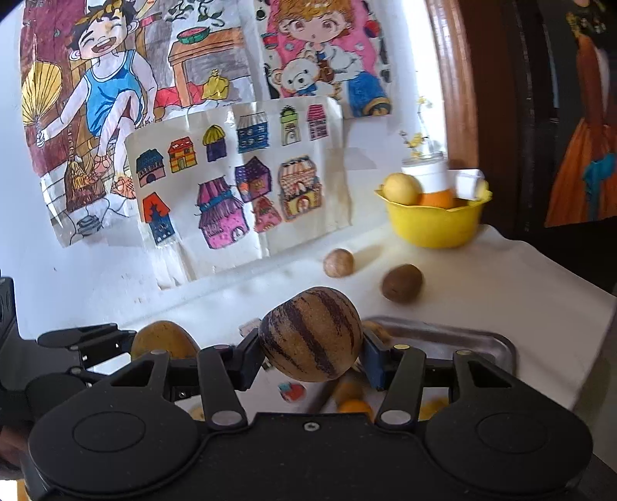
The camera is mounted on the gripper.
Q: If the striped fruit near (311,336) were picked up and set down at the yellow bowl near (425,227), which way would it have moved across the image: left or right?
A: right
Q: Is the striped fruit near (311,336) supposed to come closer to the camera or go farther from the camera to get to the yellow bowl near (425,227)?
A: farther
Q: Moving the striped fruit near (311,336) toward the big yellow fruit near (401,188): up or down, as seen in the picture?
A: up
Q: To put the striped fruit near (311,336) at the yellow bowl near (425,227), which way in the frame must it move? Answer with up or down.
A: up
Q: Is the striped fruit near (311,336) narrow enough to fit in a gripper that opens to 4 in? True or false?
A: true
Q: Is the striped fruit near (311,336) a place that the big yellow fruit near (401,188) reaches by moving closer to the camera or farther from the camera?
A: closer
